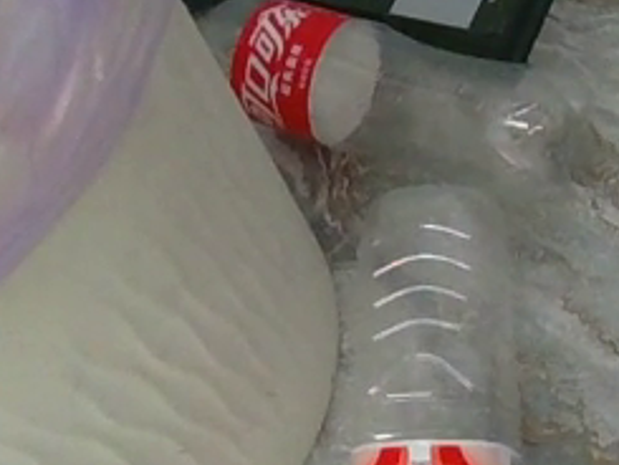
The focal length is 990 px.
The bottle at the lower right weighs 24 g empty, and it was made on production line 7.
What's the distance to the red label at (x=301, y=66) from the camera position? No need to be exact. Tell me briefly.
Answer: The red label at (x=301, y=66) sits about 18 inches away.
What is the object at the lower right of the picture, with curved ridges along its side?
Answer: It is a clear plastic bottle.
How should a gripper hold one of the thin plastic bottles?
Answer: Gently, to avoid crushing it.
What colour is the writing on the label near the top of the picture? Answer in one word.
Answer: White
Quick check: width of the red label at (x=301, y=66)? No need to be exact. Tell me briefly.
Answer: Best guess: 3 inches.
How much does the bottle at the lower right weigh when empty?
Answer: It weighs 24 g when empty.
